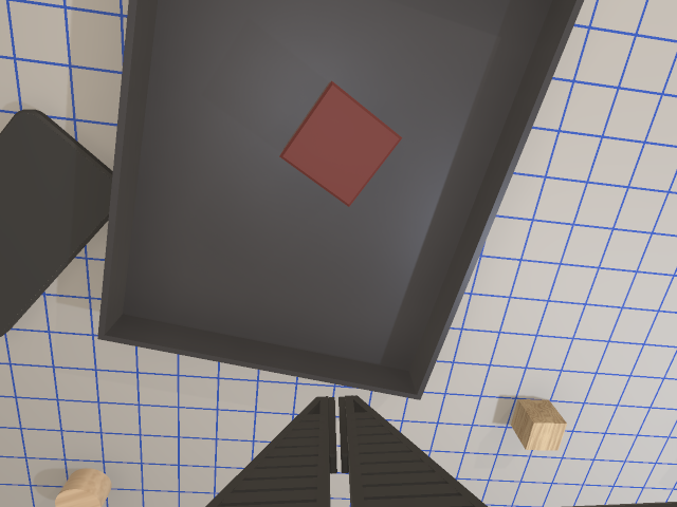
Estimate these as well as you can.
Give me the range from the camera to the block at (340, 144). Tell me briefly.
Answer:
22.4 centimeters or so.
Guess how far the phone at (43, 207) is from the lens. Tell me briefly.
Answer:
26.8 centimeters.
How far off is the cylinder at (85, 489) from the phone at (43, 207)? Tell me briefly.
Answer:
22.7 centimeters or so.
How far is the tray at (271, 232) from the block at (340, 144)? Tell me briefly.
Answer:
Straight line: 9.0 centimeters.
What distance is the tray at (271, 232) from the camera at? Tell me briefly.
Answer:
28.7 centimeters from the camera.
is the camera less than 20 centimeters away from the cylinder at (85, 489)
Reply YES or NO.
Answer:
NO.
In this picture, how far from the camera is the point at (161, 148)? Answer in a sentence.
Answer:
It's about 26.4 centimeters away.
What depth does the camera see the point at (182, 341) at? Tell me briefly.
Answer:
Roughly 29.1 centimeters from the viewpoint.
